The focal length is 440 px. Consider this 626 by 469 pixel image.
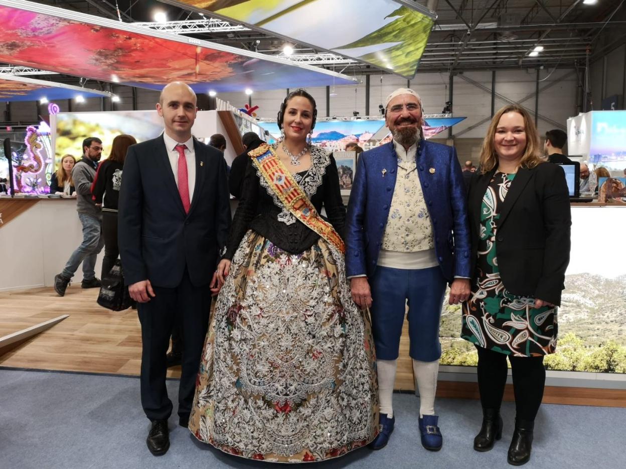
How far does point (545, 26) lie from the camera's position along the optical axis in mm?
10906

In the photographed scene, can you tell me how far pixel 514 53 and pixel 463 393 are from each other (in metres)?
15.2

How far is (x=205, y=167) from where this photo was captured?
2102mm

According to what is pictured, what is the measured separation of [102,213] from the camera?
13.2 ft

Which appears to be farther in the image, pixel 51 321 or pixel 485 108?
pixel 485 108

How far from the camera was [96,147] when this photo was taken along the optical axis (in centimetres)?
487

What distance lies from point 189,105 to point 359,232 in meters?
0.96

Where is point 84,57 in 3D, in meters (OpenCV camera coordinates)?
(-3.61, -2.81, 7.04)

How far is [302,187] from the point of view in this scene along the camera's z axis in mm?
2008

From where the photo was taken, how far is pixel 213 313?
2109 mm

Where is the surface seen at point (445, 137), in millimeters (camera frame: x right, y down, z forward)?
(5055, -3712, 17016)

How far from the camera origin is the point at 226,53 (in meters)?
6.79

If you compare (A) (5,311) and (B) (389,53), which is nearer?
(A) (5,311)

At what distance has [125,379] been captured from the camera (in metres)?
2.89

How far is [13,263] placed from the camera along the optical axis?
197 inches

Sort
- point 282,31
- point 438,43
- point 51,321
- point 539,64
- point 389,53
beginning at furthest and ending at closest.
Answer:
point 539,64
point 438,43
point 389,53
point 282,31
point 51,321

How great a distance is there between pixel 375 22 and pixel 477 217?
4.28 metres

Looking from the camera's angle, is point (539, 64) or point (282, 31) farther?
point (539, 64)

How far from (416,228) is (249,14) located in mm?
3740

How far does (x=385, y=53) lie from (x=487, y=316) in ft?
19.6

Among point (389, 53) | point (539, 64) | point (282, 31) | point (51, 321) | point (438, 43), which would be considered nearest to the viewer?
point (51, 321)

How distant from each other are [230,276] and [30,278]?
14.1 feet

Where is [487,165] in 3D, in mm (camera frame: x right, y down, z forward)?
(790, -314, 2012)
